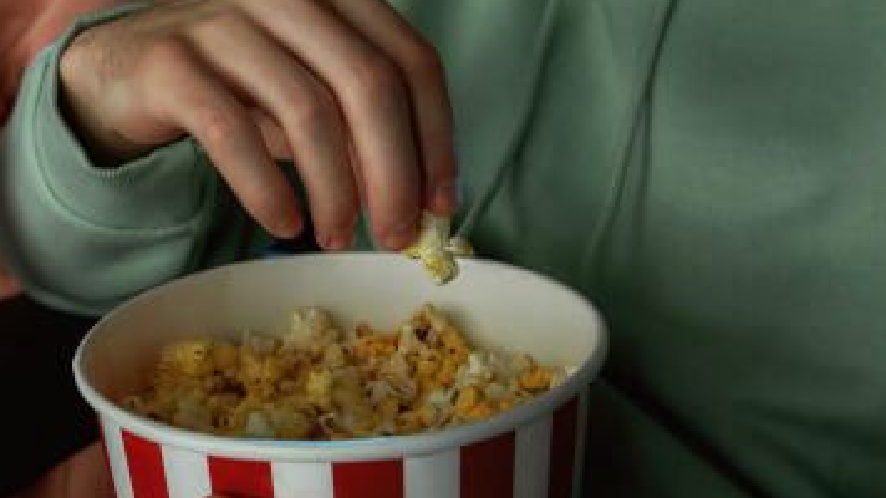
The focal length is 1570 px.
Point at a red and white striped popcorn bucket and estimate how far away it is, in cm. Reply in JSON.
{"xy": [359, 479], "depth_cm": 50.2}
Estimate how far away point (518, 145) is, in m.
0.709
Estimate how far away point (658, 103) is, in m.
0.668
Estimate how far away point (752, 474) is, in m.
0.671
